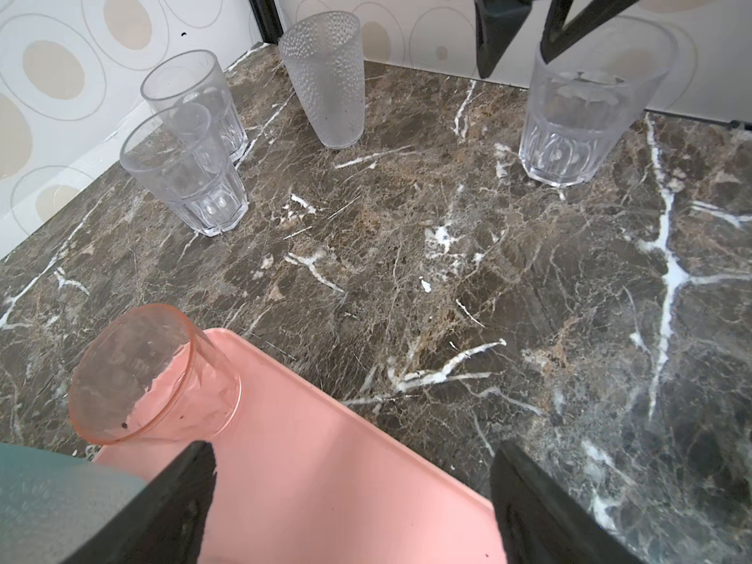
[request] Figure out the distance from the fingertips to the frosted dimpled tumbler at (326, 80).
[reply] 30.3 centimeters.
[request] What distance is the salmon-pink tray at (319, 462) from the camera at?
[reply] 20.8 centimeters.
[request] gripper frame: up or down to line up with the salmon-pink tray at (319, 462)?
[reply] Down.
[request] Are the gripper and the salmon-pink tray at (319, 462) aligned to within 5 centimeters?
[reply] No.
